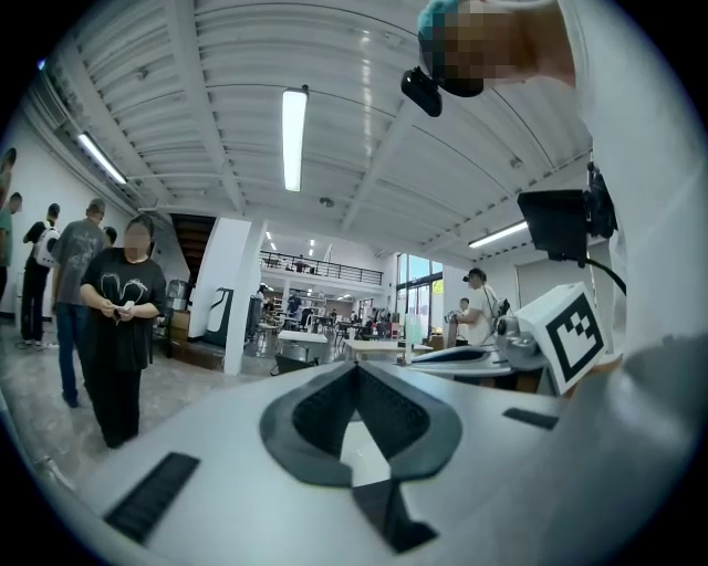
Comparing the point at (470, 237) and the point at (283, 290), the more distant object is the point at (283, 290).
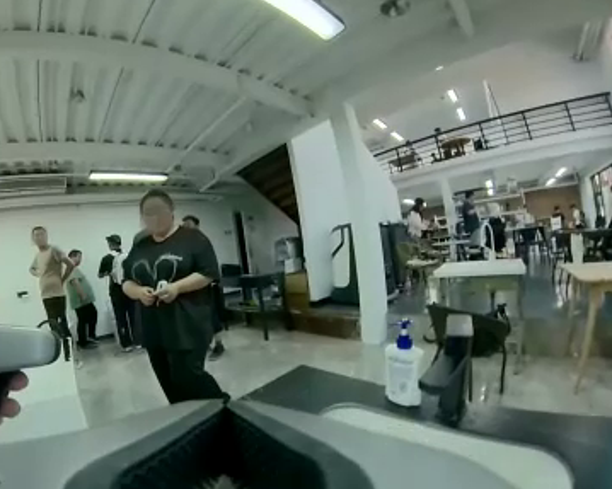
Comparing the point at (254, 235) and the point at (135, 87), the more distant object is the point at (254, 235).
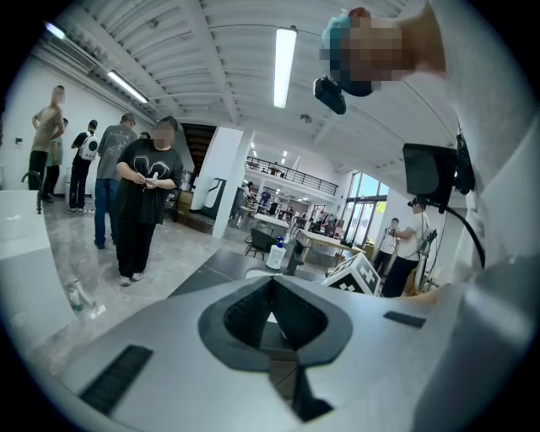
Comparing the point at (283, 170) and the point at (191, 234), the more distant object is the point at (283, 170).
